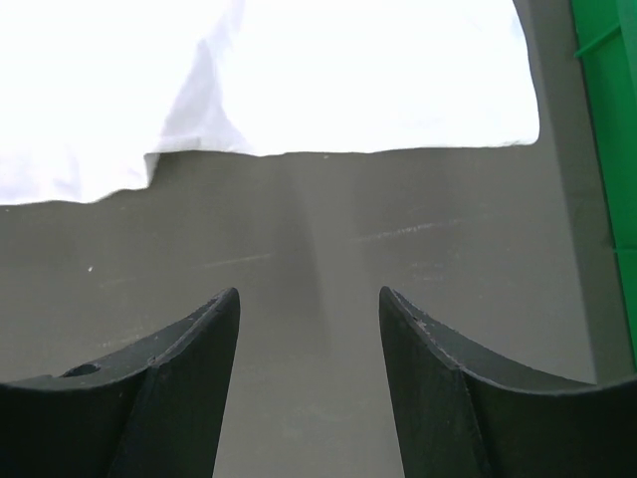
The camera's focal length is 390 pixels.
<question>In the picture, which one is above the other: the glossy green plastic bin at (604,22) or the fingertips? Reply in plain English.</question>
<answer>The glossy green plastic bin at (604,22) appears above the fingertips in the picture.</answer>
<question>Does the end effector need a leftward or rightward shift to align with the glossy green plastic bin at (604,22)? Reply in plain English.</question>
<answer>To grasp the glossy green plastic bin, the jaws have to slide right.</answer>
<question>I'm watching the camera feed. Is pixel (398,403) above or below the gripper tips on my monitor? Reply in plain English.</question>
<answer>In the photo, pixel (398,403) is below the gripper tips.</answer>
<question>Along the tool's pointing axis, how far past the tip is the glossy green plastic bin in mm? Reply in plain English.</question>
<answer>Moving straight along its axis, the tool tip reaches the level of the glossy green plastic bin after 160 mm.</answer>
